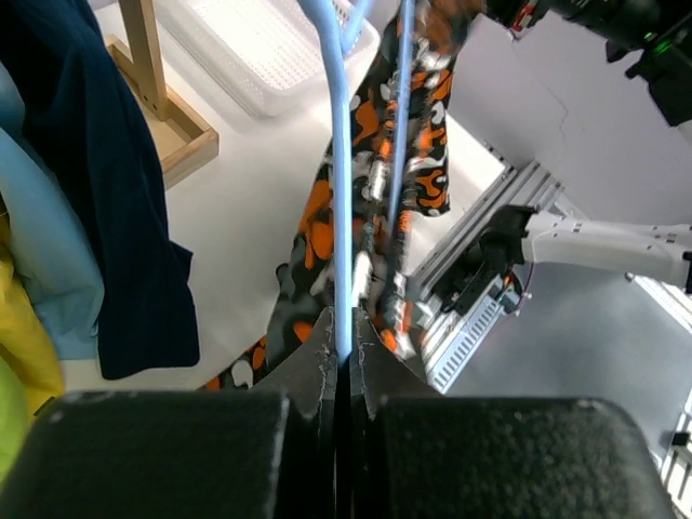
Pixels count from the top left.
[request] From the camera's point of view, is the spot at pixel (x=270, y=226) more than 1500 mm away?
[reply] No
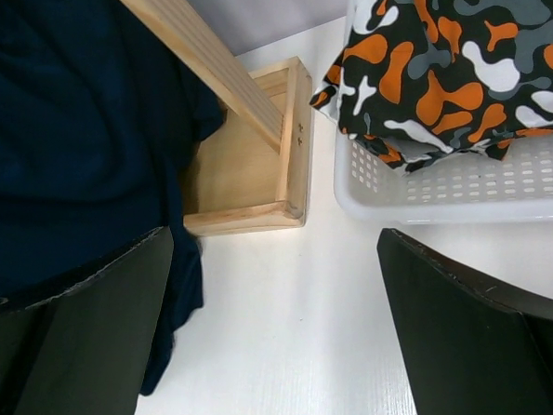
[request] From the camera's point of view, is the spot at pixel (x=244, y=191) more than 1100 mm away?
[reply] No
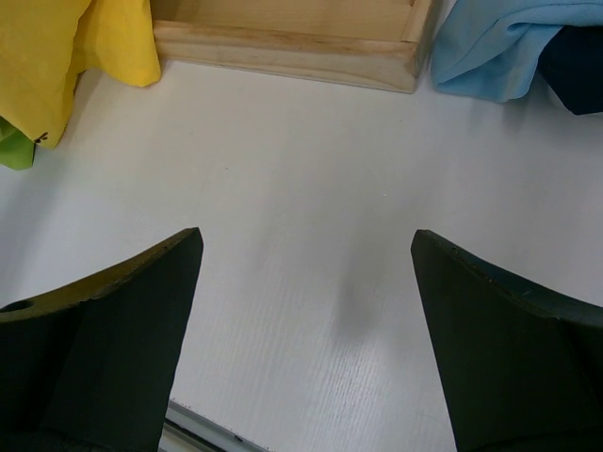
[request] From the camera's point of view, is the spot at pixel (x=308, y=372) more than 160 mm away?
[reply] Yes
